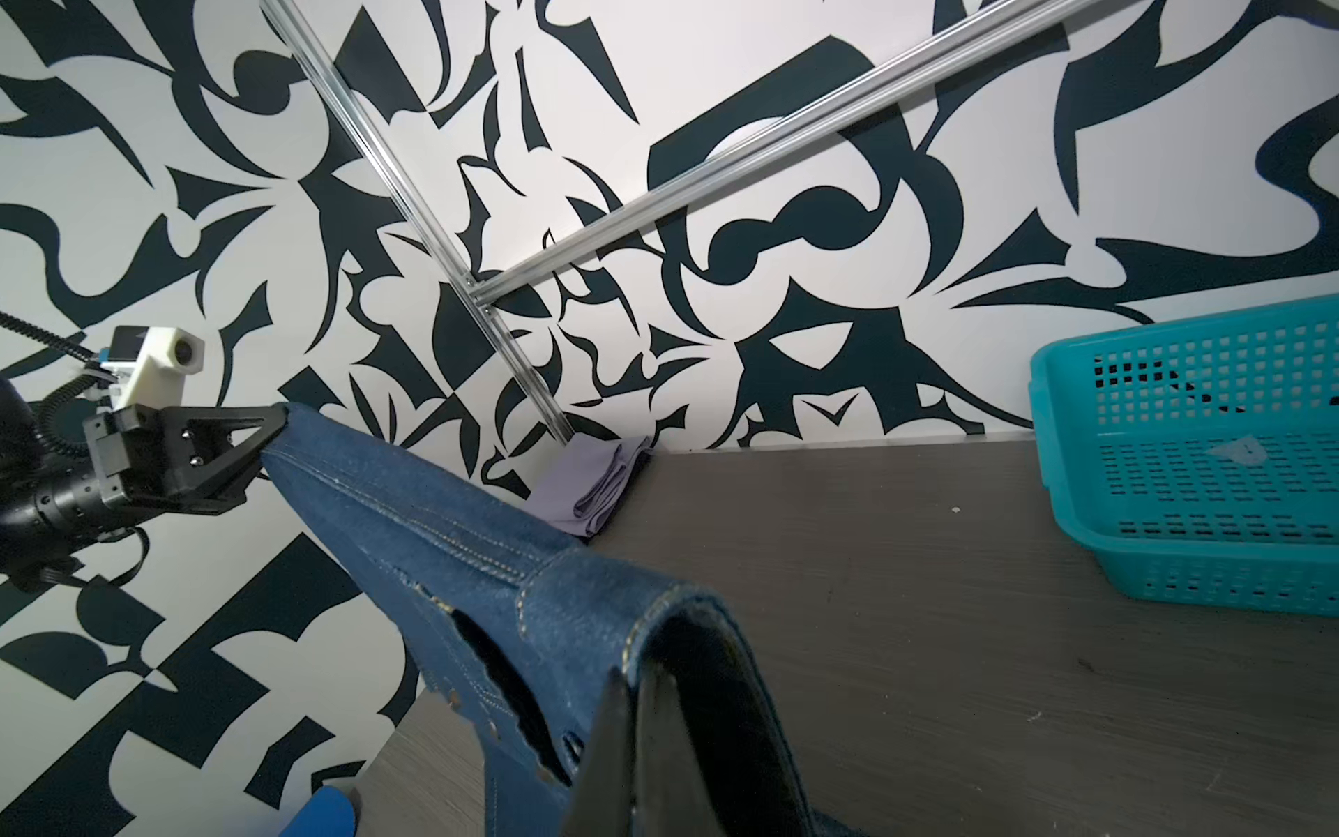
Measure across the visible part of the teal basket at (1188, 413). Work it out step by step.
Physical span: about 25.2 cm
Opposite edges: (1184, 320), (1184, 602)
Span in the image = 602 - 320 = 282 px
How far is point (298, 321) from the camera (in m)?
0.73
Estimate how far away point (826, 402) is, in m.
0.71
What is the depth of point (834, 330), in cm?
64.2
